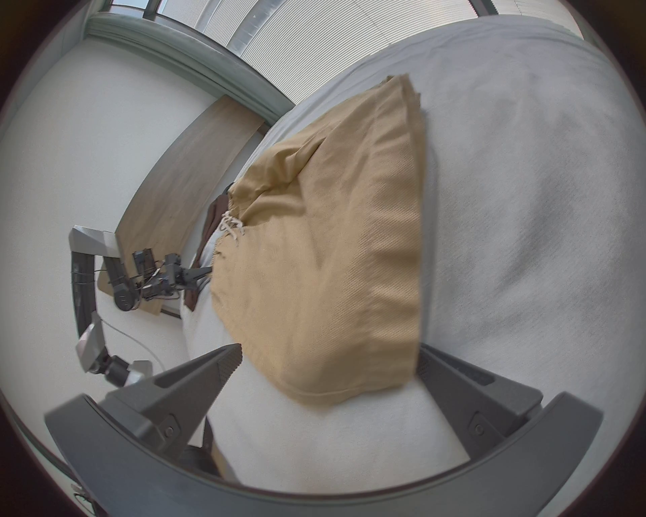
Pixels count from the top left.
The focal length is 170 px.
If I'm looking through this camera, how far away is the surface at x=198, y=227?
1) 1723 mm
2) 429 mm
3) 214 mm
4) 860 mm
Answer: 4) 860 mm
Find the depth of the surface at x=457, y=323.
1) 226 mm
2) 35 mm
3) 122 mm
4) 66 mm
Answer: 4) 66 mm
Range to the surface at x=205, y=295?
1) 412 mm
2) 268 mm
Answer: 1) 412 mm
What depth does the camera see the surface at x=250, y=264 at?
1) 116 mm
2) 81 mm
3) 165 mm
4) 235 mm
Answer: 4) 235 mm
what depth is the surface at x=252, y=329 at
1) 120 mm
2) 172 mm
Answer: 2) 172 mm
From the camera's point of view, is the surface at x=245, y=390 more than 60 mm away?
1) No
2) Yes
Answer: 2) Yes
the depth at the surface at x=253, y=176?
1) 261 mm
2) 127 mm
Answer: 1) 261 mm
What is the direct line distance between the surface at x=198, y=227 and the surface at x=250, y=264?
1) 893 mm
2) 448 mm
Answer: 1) 893 mm
